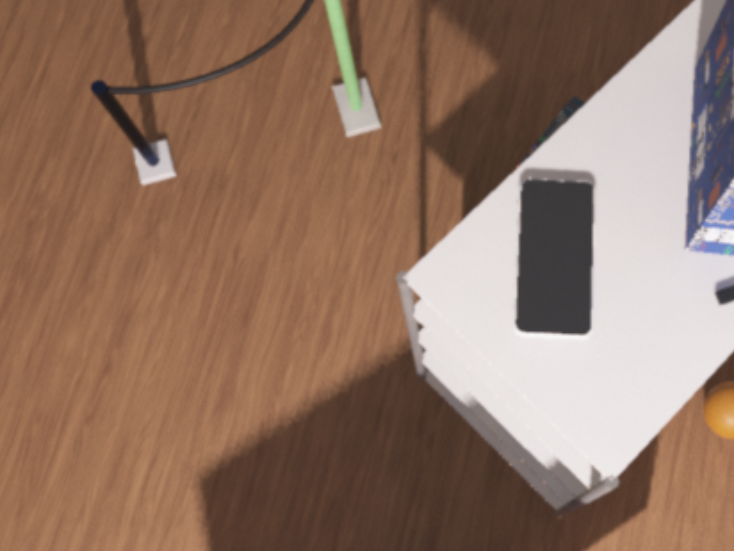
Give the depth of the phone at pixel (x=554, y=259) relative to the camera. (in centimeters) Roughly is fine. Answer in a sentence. From the viewpoint of this photo, the phone at pixel (x=554, y=259) is 102 centimetres away.
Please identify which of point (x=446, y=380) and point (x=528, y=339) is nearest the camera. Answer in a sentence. Of point (x=446, y=380) and point (x=528, y=339), the one in front from the camera's view is point (x=528, y=339).
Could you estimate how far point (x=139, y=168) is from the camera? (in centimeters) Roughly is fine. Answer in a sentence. From the lens, point (x=139, y=168) is about 168 centimetres away.
